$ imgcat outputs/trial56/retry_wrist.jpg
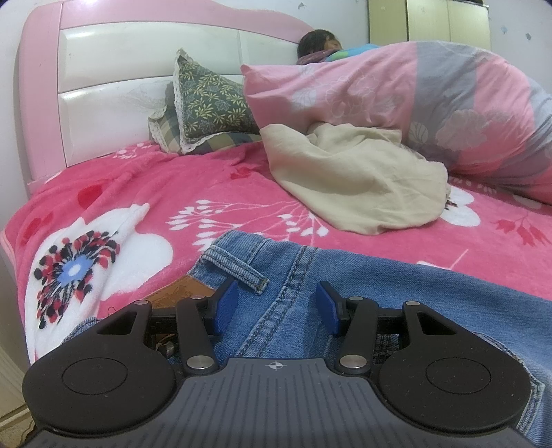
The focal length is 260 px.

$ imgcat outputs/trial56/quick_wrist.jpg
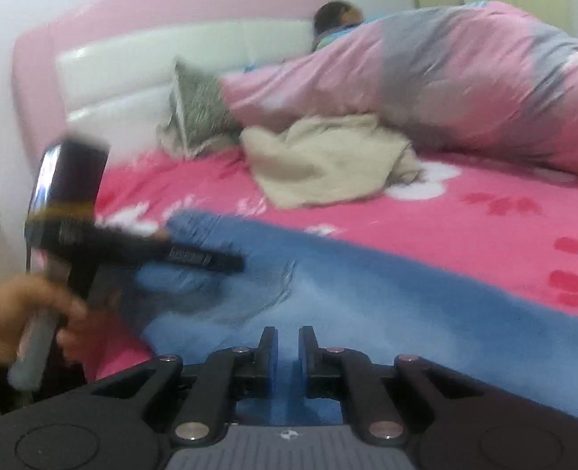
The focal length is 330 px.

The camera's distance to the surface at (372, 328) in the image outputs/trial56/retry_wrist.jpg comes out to 7.8 cm.
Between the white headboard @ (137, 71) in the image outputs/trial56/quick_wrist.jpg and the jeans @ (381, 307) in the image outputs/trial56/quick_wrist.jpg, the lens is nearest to the jeans.
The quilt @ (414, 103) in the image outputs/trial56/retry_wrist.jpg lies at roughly 39.0 cm from the camera.
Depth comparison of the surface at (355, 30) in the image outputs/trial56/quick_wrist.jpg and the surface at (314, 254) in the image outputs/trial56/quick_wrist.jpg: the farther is the surface at (355, 30) in the image outputs/trial56/quick_wrist.jpg.
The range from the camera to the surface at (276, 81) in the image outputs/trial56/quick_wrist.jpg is 61.8 cm.
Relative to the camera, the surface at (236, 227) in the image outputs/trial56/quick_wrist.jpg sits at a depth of 36.0 cm.
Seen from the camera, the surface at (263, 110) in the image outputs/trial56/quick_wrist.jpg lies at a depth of 62.3 cm.
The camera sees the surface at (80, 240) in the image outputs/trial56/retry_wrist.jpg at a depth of 22.5 cm.
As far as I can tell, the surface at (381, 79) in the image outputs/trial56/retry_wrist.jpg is 39.2 cm from the camera.
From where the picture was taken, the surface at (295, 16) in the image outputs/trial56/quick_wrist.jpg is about 111.9 cm away.
